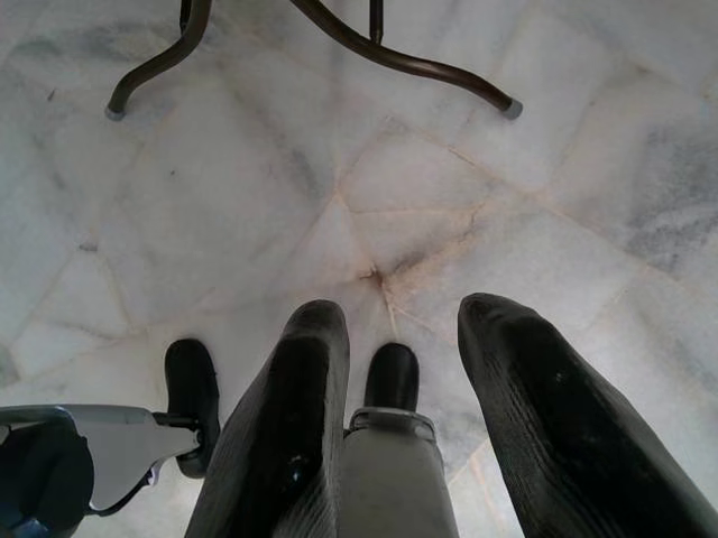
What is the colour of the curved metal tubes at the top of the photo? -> Dark brown
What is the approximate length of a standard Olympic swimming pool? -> A standard Olympic swimming pool is 50 metres long.
If you measured from the camera, would point (80, 475) or point (435, 101) be closer? Answer in a sentence. -> The closer one is point (80, 475).
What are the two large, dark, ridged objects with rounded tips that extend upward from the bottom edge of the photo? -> Gripper fingers
How far is point (696, 376) from me, looking through this camera? Tell me briefly. -> 60.9 cm or so.
Based on this photo, what's the distance between point (530, 202) and the floor @ (450, 147)? Tell me briefly. -> Around 14.2 cm, point to point.
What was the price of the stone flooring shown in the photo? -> The price of the flooring cannot be determined from the photo.
please estimate depth for the floor @ (450, 147)
Answer in a sentence. -> It's roughly 67.9 cm from the lens.
